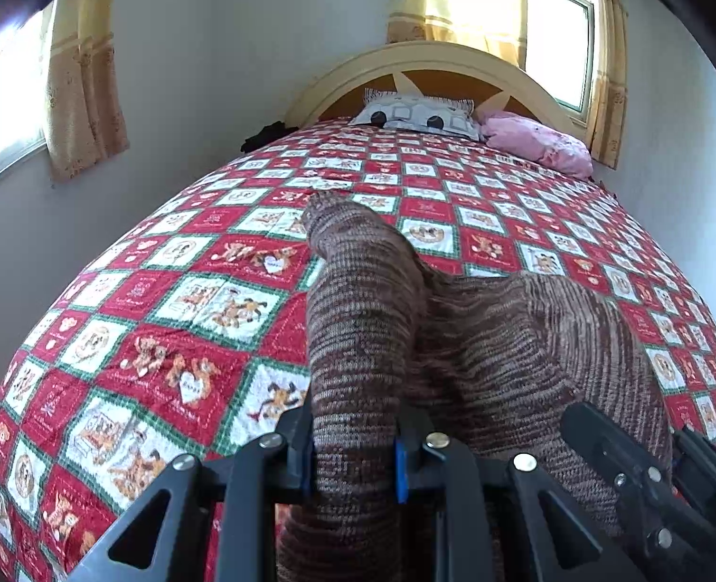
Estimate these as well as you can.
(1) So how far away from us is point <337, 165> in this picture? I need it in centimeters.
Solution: 64.3
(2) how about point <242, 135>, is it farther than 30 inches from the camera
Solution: yes
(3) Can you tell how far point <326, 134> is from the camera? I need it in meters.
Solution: 0.967
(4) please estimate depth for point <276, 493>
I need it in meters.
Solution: 0.062
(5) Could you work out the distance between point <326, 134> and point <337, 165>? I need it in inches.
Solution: 17.3
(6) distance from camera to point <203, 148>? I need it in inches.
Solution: 49.1
